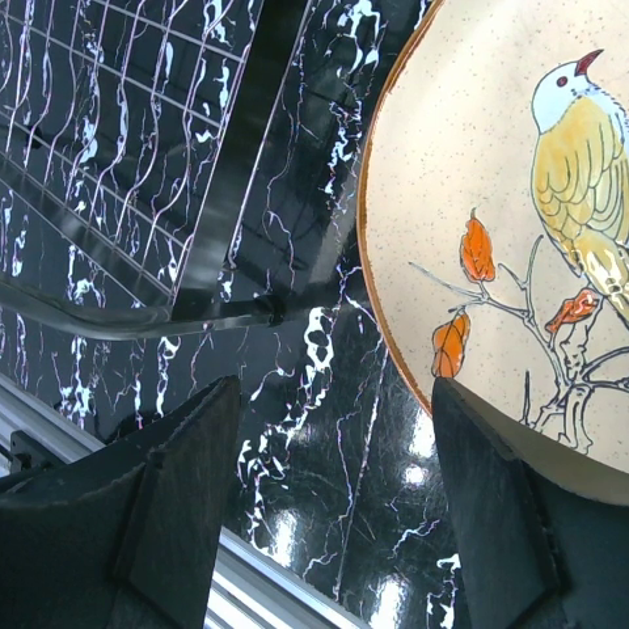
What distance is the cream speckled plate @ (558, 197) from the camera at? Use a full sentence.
Seen from the camera, the cream speckled plate lies at a depth of 17.9 centimetres.
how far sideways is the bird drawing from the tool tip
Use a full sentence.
For the fingers to line up with the bird drawing, the hand should shift 8.7 centimetres to the right.
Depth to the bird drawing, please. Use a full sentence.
The camera is separated from the bird drawing by 17.1 centimetres.
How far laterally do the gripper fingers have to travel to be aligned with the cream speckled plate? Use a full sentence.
Laterally, the cream speckled plate lies away from the gripper tips by 7.9 centimetres to the right.
